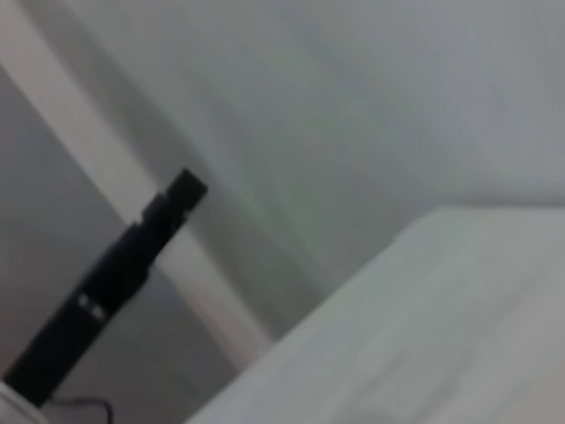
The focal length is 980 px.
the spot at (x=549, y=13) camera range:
0.608 meters
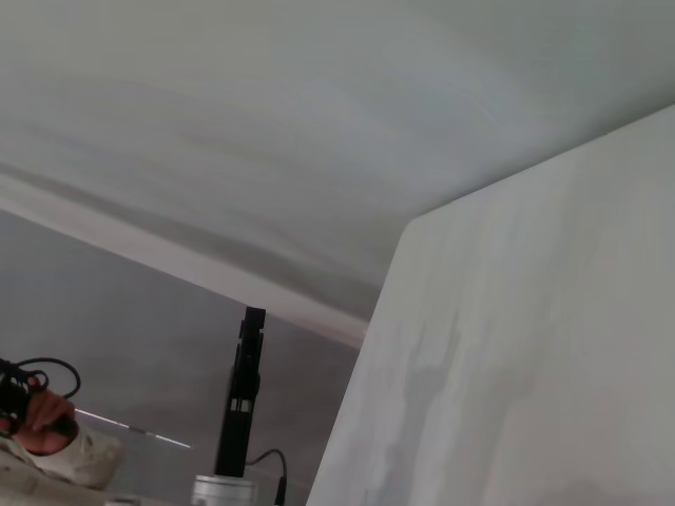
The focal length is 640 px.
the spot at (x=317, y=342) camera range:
1.696 meters
